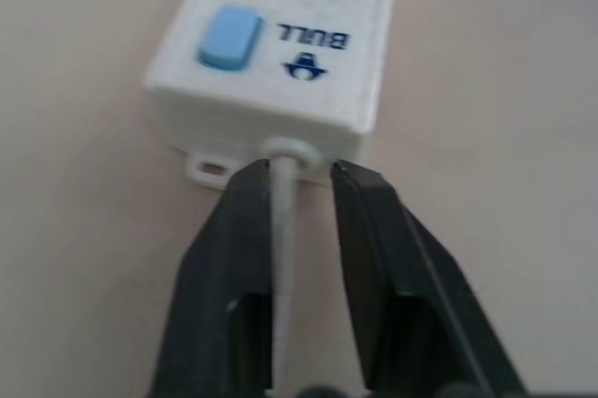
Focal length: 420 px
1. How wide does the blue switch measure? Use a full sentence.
The blue switch has a width of 0.012 meters.
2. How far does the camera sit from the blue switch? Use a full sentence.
The blue switch sits 0.105 meters from the camera.
